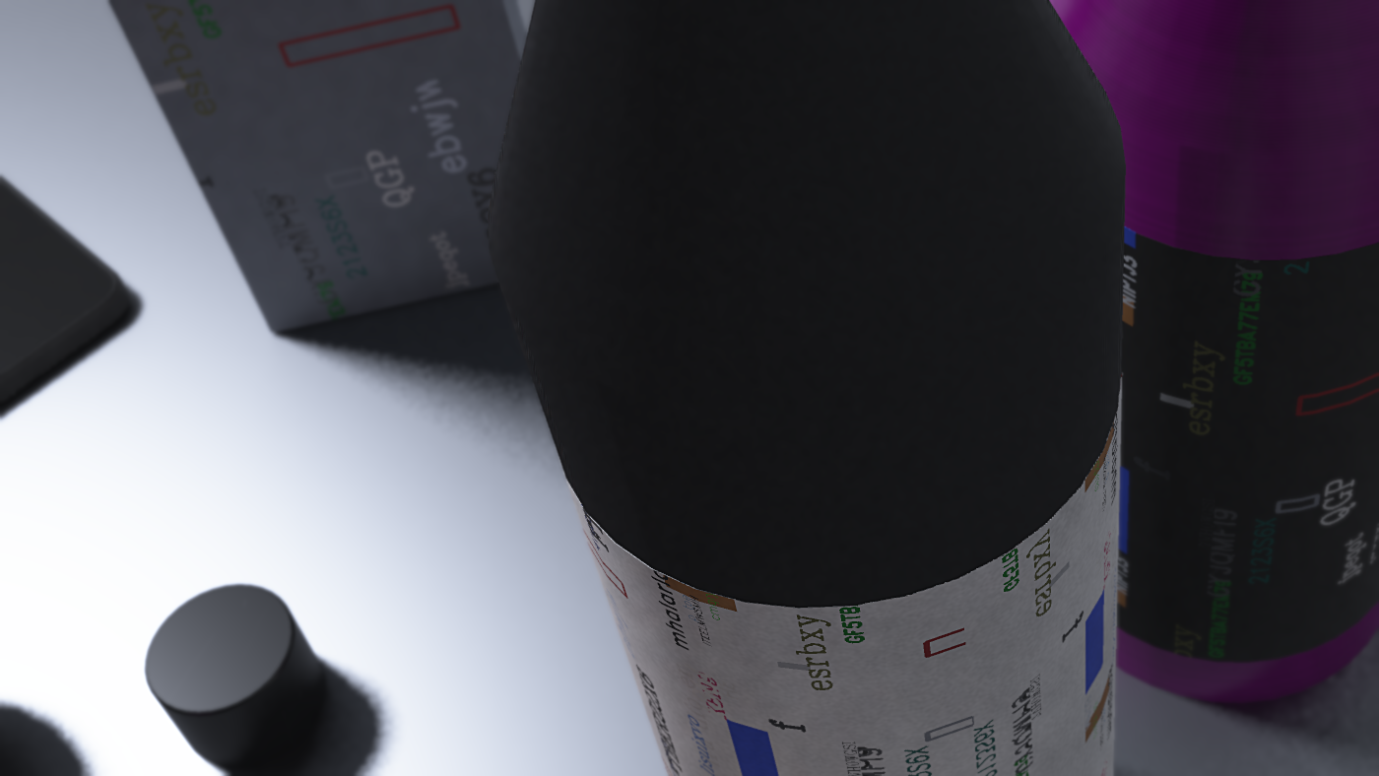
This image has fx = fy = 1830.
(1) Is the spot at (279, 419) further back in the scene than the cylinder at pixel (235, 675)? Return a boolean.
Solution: true
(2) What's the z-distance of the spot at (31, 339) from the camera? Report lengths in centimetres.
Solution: 48.7
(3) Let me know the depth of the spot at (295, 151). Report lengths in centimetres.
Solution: 44.2
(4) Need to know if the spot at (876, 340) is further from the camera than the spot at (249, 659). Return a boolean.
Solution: false
